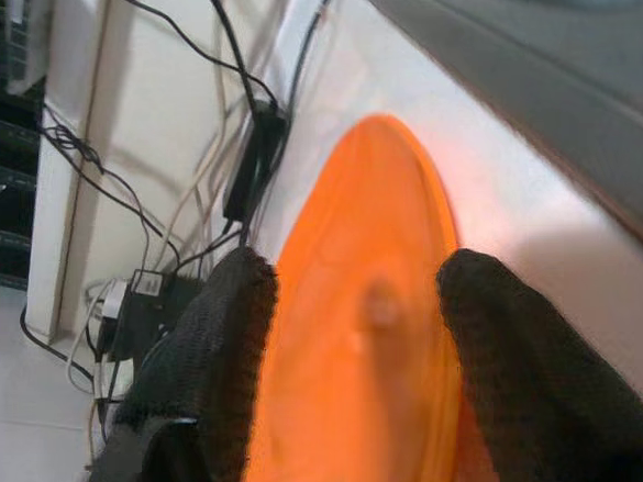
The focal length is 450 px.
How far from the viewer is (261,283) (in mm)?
89

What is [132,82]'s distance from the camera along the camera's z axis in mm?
469

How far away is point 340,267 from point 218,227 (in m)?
0.378

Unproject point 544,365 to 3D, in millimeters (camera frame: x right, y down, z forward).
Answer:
(33, 19, 66)

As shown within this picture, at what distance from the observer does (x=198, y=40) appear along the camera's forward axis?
443 mm

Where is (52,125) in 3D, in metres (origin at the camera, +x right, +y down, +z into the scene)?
(-0.281, -0.120, 0.459)

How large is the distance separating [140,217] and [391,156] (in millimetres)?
461

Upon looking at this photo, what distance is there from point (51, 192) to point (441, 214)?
0.512m

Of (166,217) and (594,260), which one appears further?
(166,217)

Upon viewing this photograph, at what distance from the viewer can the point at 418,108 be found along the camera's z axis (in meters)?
0.215

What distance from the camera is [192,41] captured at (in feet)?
1.455

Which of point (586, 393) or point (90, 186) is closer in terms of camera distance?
point (586, 393)

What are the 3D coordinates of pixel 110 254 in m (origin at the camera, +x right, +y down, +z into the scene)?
(-0.298, 0.019, 0.623)

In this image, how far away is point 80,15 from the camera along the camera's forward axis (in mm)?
404

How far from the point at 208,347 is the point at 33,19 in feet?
1.427

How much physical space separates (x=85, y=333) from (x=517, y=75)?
660 millimetres

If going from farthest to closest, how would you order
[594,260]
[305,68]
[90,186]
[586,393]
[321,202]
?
[90,186]
[305,68]
[321,202]
[594,260]
[586,393]

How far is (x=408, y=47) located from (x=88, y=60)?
341 millimetres

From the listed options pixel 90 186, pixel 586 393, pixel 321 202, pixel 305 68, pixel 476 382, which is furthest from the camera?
pixel 90 186

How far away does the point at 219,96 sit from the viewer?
47.5 cm

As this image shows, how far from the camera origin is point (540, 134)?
13.2cm

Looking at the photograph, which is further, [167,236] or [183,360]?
[167,236]

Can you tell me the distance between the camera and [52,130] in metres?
0.458
